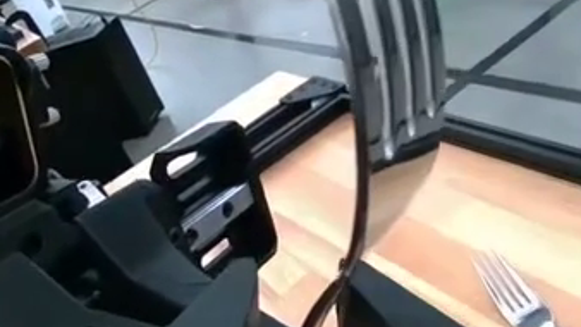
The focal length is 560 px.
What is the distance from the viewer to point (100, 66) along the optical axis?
250.9 cm

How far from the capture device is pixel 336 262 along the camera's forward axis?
1.579ft

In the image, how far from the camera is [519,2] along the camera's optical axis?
9.251ft

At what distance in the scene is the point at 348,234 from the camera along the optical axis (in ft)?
1.652

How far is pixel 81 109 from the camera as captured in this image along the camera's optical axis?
8.424 ft

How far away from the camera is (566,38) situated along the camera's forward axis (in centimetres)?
238.6

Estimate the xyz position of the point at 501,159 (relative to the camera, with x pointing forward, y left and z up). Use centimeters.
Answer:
(52.0, -18.8, 0.3)

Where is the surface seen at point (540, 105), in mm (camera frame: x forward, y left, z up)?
(2064, -878, 200)

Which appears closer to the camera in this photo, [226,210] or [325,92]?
[226,210]

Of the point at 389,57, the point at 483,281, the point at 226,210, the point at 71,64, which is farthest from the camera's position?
the point at 71,64

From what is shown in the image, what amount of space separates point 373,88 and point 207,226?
125 mm

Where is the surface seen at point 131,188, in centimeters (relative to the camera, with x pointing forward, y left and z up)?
(15.7, 4.6, -0.7)

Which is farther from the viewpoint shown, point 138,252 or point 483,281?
point 483,281

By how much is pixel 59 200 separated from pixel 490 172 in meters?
0.424

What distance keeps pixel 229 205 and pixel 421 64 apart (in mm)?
129

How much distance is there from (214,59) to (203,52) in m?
0.214

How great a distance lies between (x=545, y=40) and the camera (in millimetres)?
2440

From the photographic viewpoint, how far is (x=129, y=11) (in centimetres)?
450.1

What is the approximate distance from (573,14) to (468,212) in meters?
2.413

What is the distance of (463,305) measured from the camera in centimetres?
40.2

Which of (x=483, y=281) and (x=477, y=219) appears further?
(x=477, y=219)

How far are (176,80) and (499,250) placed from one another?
3.154 metres

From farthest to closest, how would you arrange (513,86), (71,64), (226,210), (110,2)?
(110,2) > (71,64) > (513,86) > (226,210)
